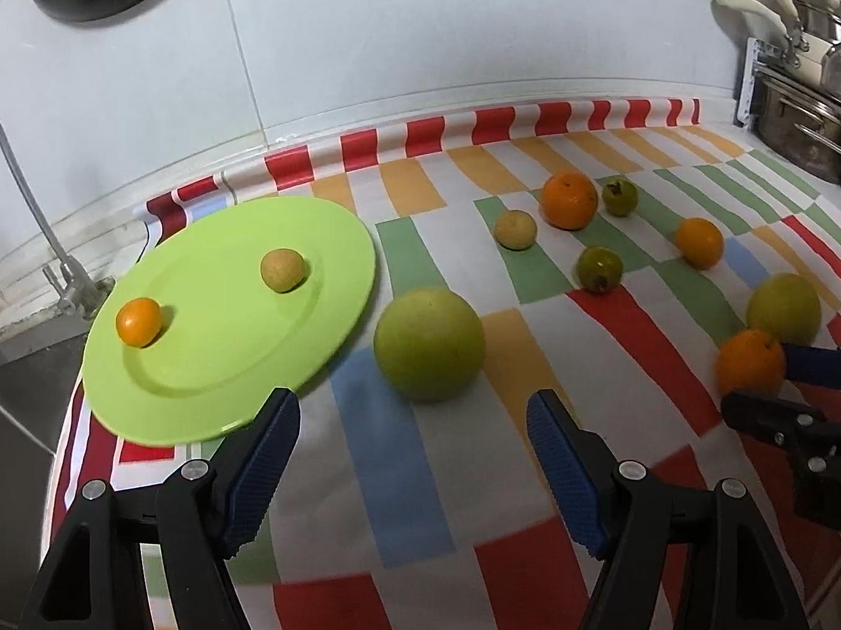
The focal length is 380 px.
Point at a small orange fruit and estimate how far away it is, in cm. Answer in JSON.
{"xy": [138, 319], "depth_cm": 19.9}
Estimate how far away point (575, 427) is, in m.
0.09
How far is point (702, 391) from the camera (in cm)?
14.7
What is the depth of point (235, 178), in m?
0.33
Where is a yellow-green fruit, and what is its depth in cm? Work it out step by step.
Position in the image: (429, 344)
Endpoints: (390, 302), (467, 384)
Size in pixels = √((467 − 390)² + (384 − 302)²) = 112 px
Actual size ≈ 4.8 cm
Distance = focal length × actual size / size in pixels = 380 × 4.8 / 112 = 16.3 cm
